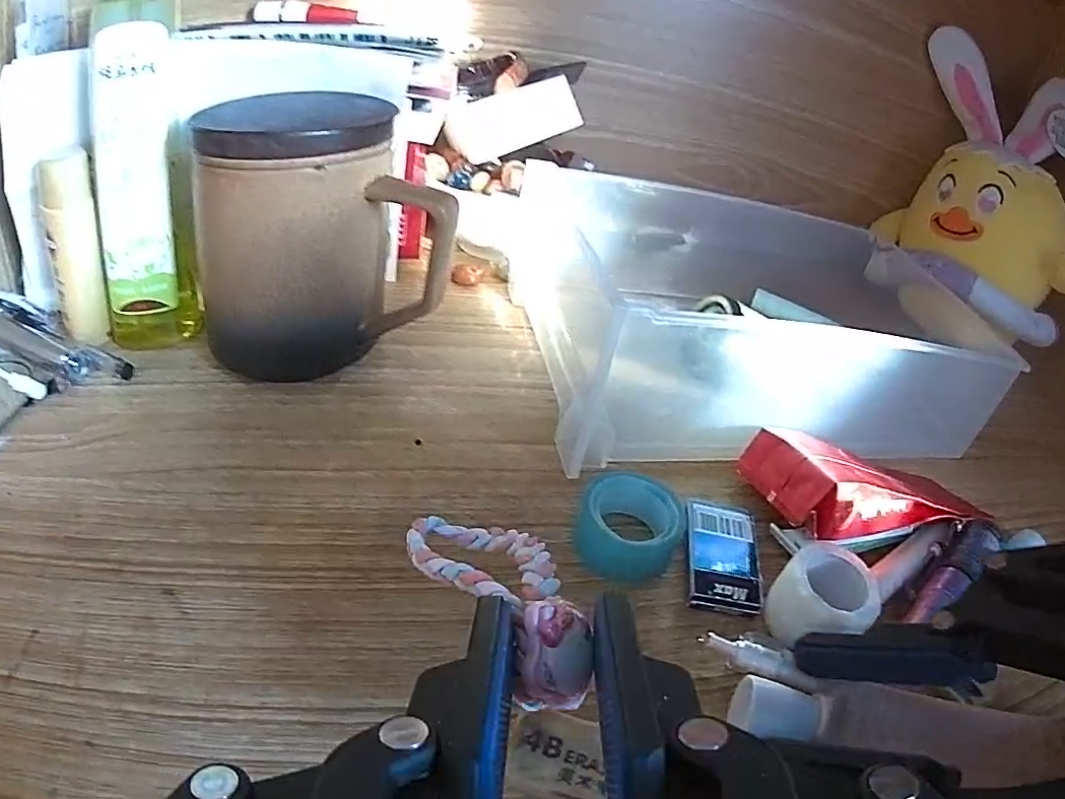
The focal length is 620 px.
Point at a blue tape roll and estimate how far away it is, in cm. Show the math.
Location: (620, 559)
Edge pixels: (577, 510), (676, 545)
Size in the image = sqrt((676 - 577)**2 + (545 - 510)**2) = 105 px
Real size ~ 3.6 cm
Depth = focal length * real size / size in the image = 620 * 3.6 / 105 = 21.3 cm
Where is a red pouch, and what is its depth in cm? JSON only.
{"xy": [818, 485], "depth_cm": 21.6}
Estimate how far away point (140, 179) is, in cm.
20.5
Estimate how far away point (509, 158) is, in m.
0.344
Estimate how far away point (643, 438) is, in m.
0.248
